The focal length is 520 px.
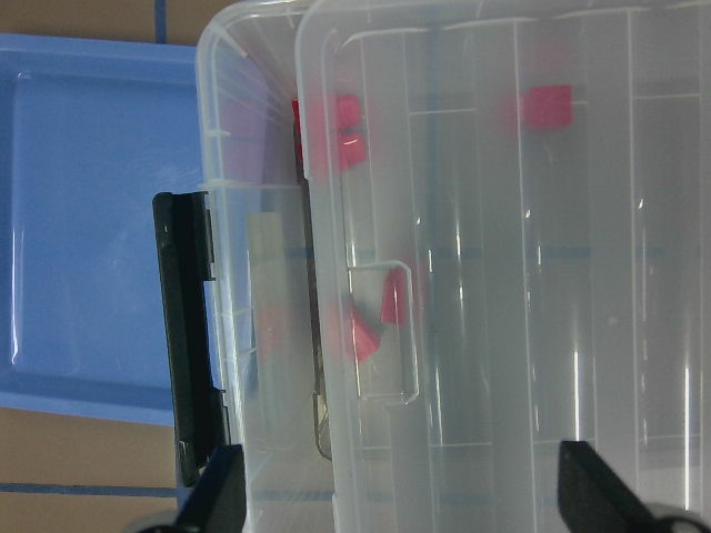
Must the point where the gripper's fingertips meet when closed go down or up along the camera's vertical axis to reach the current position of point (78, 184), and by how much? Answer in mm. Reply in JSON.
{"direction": "up", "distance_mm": 135}

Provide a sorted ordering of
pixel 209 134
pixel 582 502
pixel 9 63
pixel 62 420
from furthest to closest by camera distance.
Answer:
1. pixel 62 420
2. pixel 9 63
3. pixel 209 134
4. pixel 582 502

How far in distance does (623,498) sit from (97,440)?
51.5 centimetres

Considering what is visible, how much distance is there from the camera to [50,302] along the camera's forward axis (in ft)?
1.604

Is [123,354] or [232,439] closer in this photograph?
[232,439]

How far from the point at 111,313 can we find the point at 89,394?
0.259ft

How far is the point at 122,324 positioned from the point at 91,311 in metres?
0.032

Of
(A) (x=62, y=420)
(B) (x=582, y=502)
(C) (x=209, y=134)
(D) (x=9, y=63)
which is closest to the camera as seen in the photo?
(B) (x=582, y=502)

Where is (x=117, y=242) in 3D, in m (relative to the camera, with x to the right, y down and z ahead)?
(-0.224, -0.024, 0.479)

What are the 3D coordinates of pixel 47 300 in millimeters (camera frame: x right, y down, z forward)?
(-296, 30, 489)

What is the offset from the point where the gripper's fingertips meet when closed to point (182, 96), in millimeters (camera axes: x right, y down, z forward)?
(-169, -212, 300)

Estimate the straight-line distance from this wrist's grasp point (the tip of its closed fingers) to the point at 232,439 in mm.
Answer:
191

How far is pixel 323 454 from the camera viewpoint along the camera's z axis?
491 millimetres

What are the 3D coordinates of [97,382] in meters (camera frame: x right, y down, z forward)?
(-0.250, 0.109, 0.493)

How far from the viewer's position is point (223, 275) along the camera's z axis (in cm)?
30.9

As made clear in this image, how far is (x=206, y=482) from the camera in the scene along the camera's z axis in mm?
122

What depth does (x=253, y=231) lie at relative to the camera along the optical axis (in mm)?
342

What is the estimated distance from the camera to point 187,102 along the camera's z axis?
0.460 m

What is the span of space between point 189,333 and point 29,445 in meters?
0.330

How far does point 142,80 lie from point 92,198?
0.117 m

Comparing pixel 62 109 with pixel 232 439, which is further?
pixel 62 109

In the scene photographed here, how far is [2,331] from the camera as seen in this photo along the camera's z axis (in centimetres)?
48.8

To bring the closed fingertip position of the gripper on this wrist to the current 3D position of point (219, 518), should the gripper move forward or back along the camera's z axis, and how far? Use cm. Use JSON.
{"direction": "back", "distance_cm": 4.0}

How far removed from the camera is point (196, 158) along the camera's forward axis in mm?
466

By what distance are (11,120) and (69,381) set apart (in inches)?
9.78

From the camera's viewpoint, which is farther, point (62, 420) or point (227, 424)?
point (62, 420)

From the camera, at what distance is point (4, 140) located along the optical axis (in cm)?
46.7
